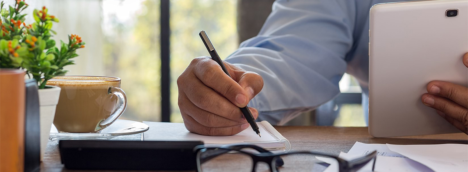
Q1. From the camera, how far is the glass coffee cup @ (87, 103)? Report lengths in centimetres. Answer in JSON.
A1. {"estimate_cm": 68.1}

Q2. From where the camera sits, does the spiral notebook @ (243, 136) lie nearer than the white plant pot @ (47, 113)? Answer in JSON.
A2. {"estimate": false}

Q3. What is the distance between the camera and the white saucer @ (104, 133)? Report lengths in centimetres. Answer in JSON.
A3. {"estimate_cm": 68.8}

Q4. Can you tell how far the surface at (207, 90) is from the camera? Report lengths in centimetres. Answer in JSON.
A4. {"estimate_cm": 73.3}

Q5. Need depth of the surface at (394, 15) from the camera. Report lengths in centimetres. Answer in JSON.
A5. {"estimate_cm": 74.4}

Q6. Please report the distance between the lens and the surface at (428, 60). Report lengths in centimetres. Answer in JSON.
A6. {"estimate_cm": 74.8}

Q7. The spiral notebook @ (243, 136) is how far from the white plant pot @ (47, 113)? Report lengths in centimetres. Answer in JSON.
A7. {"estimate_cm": 25.5}

Q8. Tell me how far it is between the surface at (394, 15) and the white saucer @ (104, 133). Report lengths in centimetres. Answer in JSON.
A8. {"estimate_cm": 41.4}

